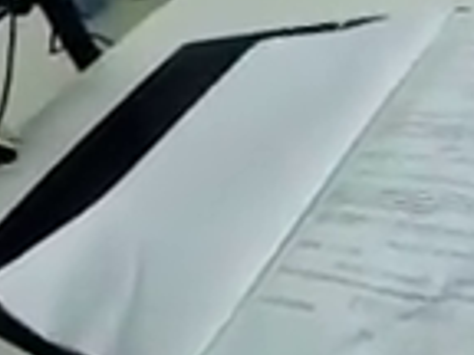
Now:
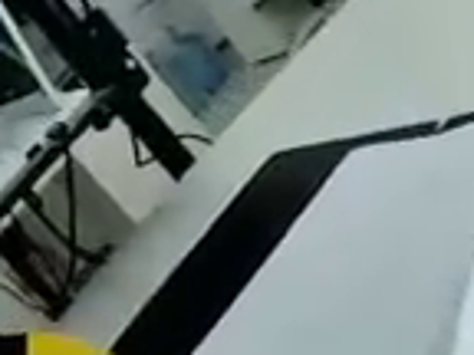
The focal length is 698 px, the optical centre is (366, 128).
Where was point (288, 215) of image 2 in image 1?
[197, 89]
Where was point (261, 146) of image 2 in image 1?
[173, 39]
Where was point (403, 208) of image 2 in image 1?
[303, 81]
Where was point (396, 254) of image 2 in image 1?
[298, 111]
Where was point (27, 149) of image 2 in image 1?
out of view
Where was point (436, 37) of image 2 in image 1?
out of view
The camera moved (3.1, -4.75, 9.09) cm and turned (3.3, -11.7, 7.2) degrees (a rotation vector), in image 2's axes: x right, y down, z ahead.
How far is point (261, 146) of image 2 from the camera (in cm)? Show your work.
Same point in image 1: (173, 39)
Lens distortion: too large to triangulate
Estimated depth ≈ 60.1 cm
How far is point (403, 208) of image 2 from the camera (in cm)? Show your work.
Same point in image 1: (303, 81)
Lens distortion: small
With the camera's turn undone = (303, 81) rotated by (-3.3, 11.7, -7.2) degrees = (443, 121)
Parallax in y = 121 - 208 = -87 px
Pixels from centre = 121 - 128 = -7 px
Depth = (focal length * move down - pixels from centre * move ahead) / parallax = (698 * (-4.75) - (-7) * 9.09) / (-87) = (-3315.5 - (-63.63)) / (-87) = -3251.87 / (-87) = 37.4 cm
